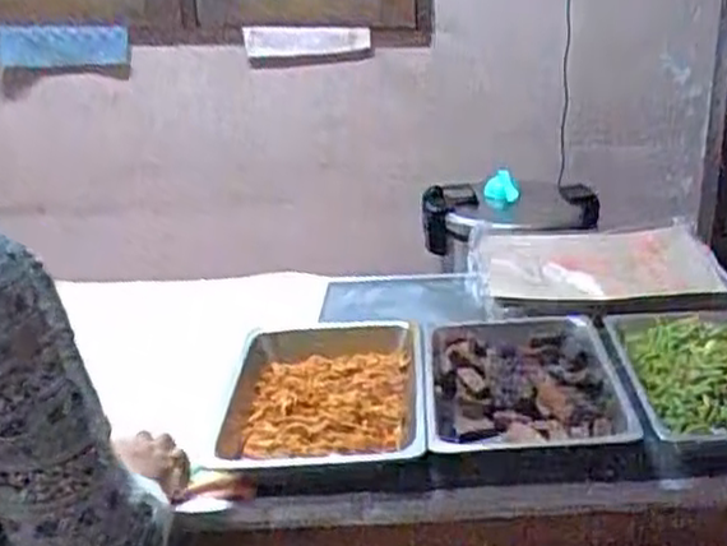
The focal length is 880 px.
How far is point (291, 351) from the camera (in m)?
1.18
